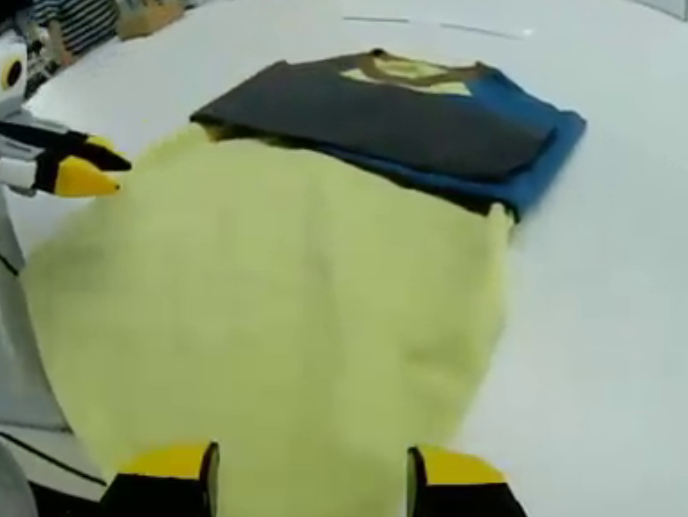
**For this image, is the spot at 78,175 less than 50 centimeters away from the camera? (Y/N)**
Y

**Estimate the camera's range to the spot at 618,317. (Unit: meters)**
Close to 0.154 meters.

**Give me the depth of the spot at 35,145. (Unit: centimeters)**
Its depth is about 22.2 centimeters.

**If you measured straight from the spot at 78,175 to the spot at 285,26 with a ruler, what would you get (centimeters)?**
Best guess: 50.5 centimeters.

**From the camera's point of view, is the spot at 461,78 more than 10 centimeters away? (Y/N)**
Y

